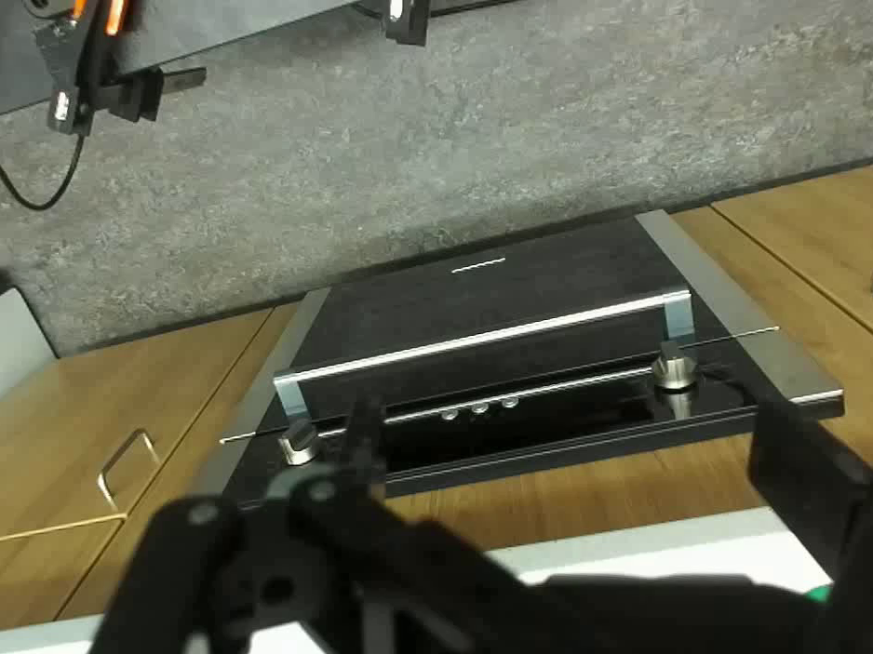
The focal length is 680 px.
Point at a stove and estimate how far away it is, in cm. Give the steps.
Location: (569, 347)
Edge pixels: (240, 407), (762, 310)
Size in the image = sqrt((762 - 240)**2 + (407 - 310)**2) = 531 px
Actual size ~ 59.1 cm
Distance from the camera = focal length * actual size / size in the image = 680 * 59.1 / 531 = 75.7 cm
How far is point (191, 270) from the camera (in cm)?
137.1
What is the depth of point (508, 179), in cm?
121.8
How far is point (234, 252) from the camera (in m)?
1.343
